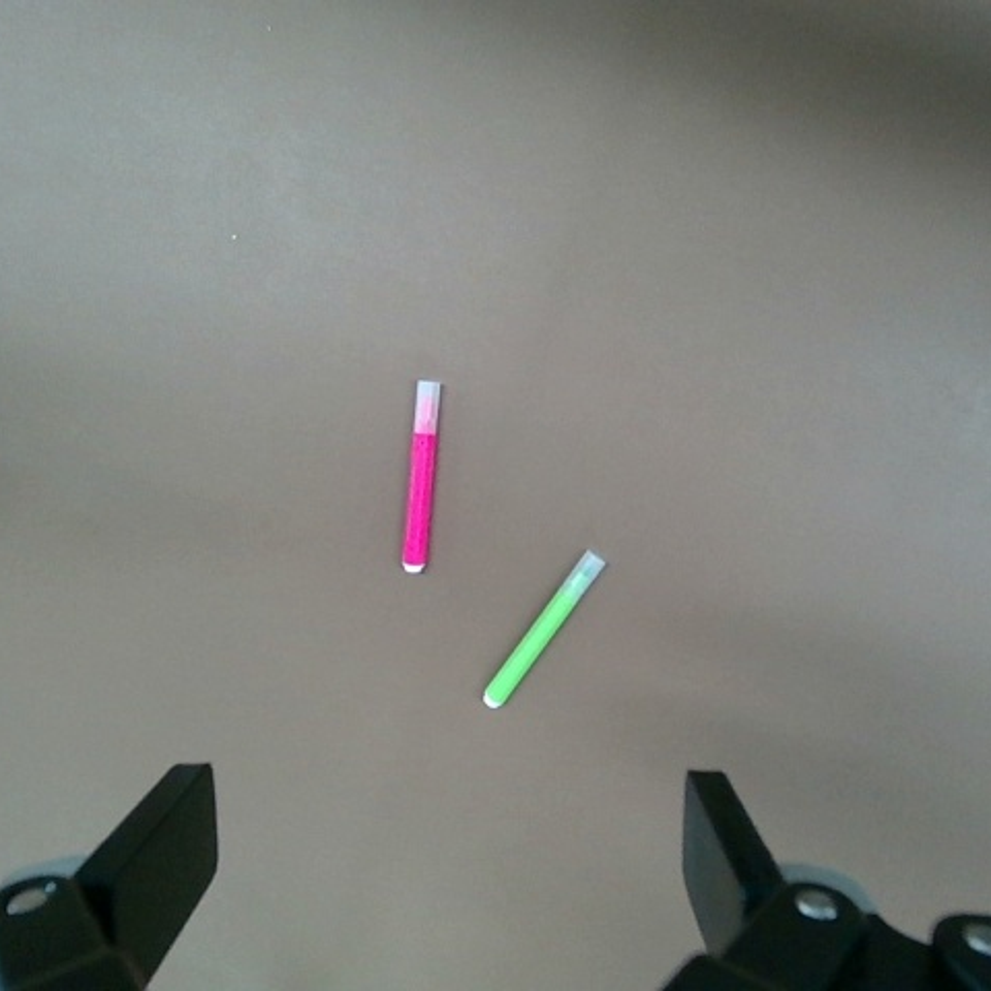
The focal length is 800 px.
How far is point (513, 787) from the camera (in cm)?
58.1
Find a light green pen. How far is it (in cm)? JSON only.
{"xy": [591, 566], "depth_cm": 54.9}
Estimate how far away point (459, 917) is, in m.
0.60
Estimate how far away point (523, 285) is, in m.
0.53
